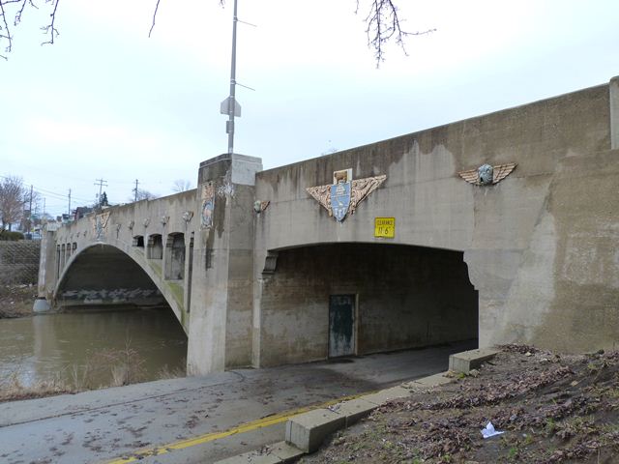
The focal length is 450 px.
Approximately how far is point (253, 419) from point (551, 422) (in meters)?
5.27

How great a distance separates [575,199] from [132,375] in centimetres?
1162

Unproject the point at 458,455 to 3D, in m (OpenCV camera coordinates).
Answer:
(1.10, 1.65, 3.28)

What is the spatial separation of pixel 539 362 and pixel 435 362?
7.76 metres

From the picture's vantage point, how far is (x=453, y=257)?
1535cm

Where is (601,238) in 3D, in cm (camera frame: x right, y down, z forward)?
(322, 7, 491)

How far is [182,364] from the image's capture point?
17703 mm

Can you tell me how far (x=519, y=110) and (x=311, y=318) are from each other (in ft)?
25.2

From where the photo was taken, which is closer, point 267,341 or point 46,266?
point 267,341

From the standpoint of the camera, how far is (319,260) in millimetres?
12352

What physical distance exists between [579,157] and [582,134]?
1.93 feet

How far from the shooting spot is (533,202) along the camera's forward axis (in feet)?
20.0

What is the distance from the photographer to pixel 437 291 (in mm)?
15062

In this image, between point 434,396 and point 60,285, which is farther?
point 60,285

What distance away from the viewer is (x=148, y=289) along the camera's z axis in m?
37.6

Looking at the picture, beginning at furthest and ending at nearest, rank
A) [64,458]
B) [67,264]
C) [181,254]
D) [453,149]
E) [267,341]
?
[67,264] → [181,254] → [267,341] → [453,149] → [64,458]

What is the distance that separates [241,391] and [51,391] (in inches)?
147

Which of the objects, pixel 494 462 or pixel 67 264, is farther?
pixel 67 264

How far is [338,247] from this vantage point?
1273 cm

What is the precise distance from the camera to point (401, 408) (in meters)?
4.56

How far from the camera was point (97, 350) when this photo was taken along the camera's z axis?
68.6ft

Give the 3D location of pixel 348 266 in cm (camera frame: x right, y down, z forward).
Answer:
(114, 100, 1295)

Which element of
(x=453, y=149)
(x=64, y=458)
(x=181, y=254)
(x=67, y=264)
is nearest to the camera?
(x=64, y=458)
